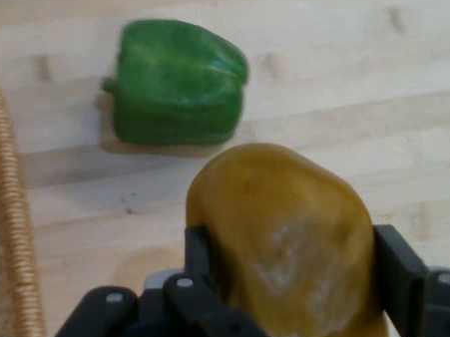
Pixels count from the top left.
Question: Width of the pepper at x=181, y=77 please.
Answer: 9 centimetres

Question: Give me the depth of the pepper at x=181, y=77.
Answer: 34 centimetres

